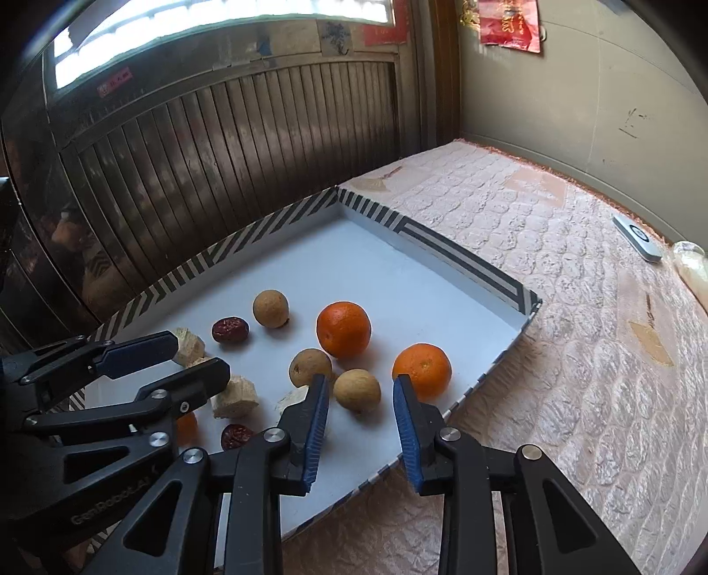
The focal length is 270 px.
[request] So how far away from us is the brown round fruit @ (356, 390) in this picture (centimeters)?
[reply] 13.2cm
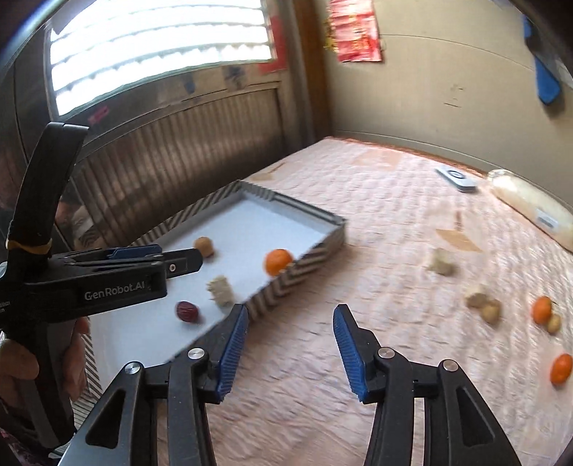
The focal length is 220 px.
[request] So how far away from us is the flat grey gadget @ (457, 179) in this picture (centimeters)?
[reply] 34.8cm
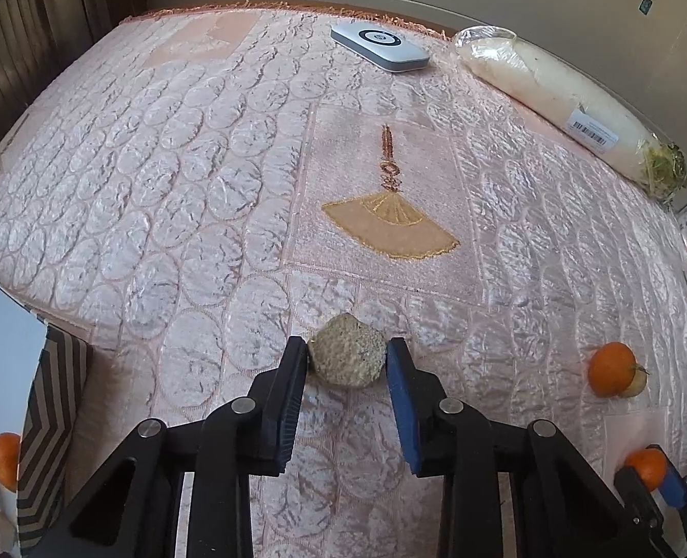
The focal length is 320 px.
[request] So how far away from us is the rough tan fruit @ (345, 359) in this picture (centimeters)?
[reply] 11.6cm
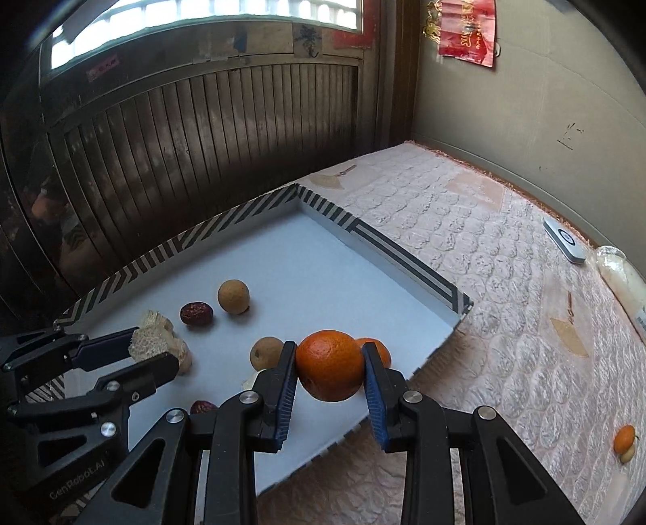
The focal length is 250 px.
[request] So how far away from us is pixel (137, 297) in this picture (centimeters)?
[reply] 20.3cm
